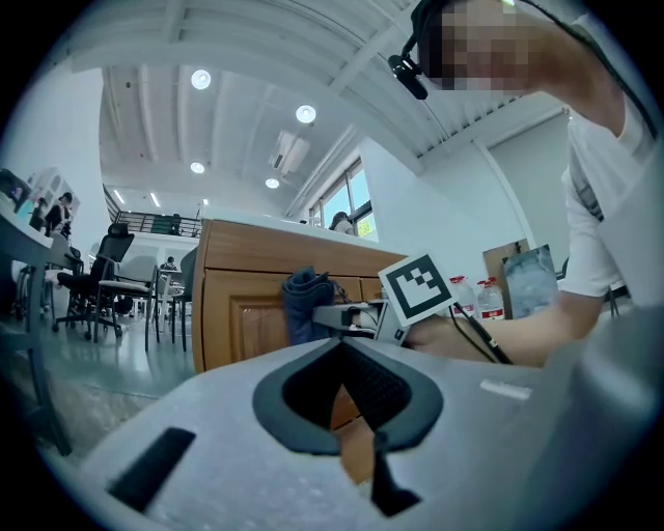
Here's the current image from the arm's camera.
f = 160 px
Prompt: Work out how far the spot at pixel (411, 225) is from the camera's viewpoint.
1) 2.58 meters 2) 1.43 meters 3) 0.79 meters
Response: 1)

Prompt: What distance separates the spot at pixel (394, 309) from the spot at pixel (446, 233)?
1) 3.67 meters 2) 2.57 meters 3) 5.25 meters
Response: 2)

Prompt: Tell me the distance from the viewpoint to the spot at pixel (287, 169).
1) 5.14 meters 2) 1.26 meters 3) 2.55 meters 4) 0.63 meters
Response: 1)

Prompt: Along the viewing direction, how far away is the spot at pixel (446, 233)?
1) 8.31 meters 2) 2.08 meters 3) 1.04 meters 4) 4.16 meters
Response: 2)

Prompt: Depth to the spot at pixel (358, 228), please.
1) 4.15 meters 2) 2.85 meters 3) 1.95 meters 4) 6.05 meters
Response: 1)

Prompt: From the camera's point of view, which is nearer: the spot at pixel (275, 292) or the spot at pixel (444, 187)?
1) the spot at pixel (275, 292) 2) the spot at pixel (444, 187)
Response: 1)

